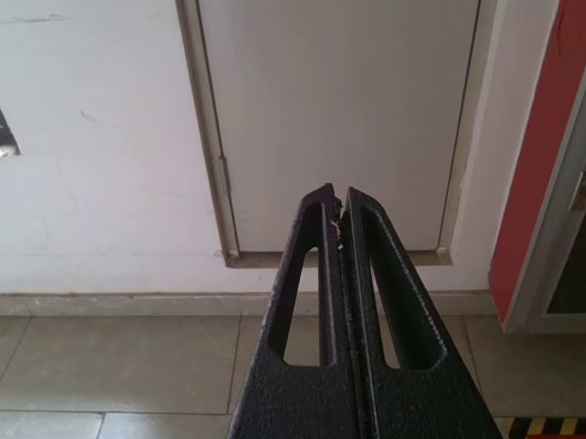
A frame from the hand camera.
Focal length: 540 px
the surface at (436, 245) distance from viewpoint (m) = 1.35
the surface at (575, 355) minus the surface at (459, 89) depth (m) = 0.25
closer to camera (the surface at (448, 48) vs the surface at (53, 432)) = surface at (448, 48)
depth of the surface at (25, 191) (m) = 1.24
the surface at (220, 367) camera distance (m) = 1.37
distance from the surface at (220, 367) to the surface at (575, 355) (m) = 0.89
